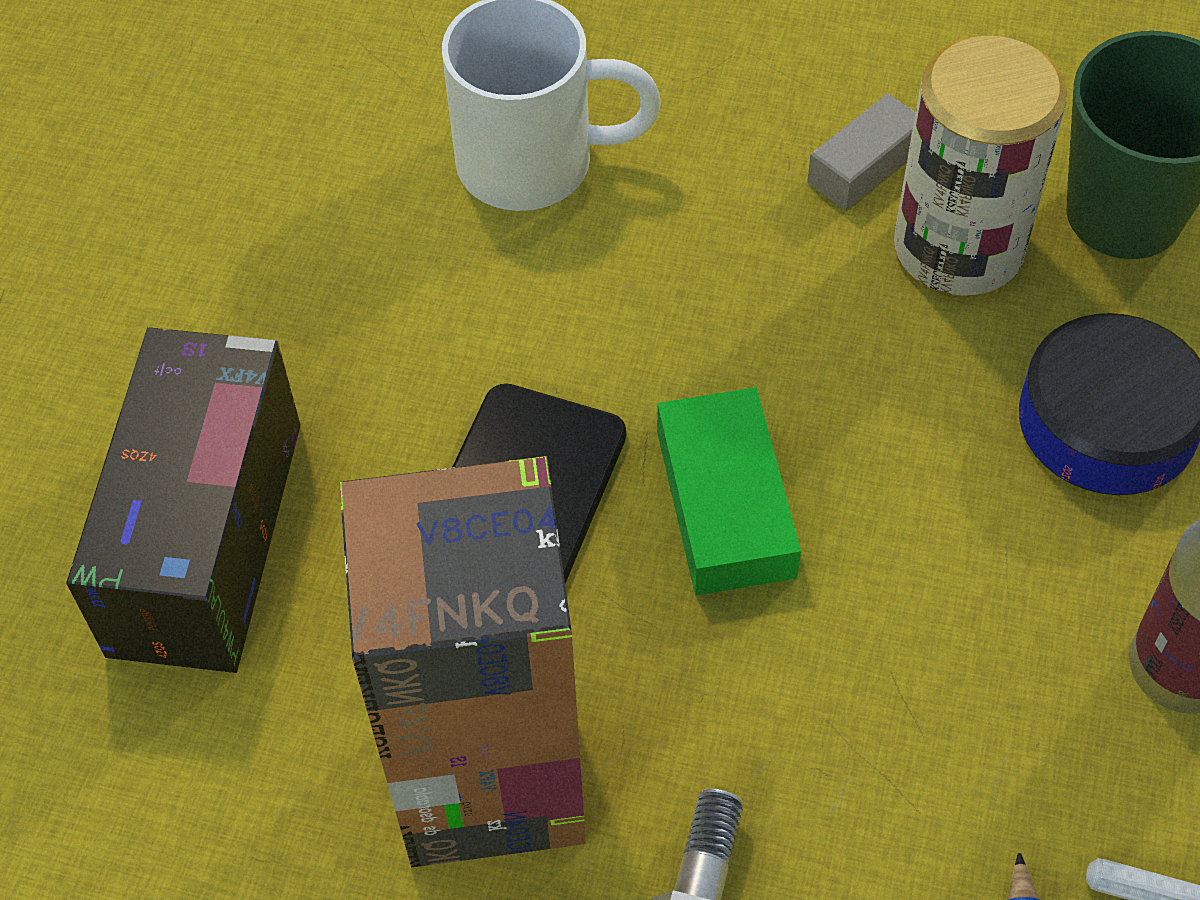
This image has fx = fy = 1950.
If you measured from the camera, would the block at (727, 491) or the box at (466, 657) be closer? box
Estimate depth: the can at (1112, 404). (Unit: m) 0.896
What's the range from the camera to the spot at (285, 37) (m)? 1.077
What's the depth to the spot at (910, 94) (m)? 1.046
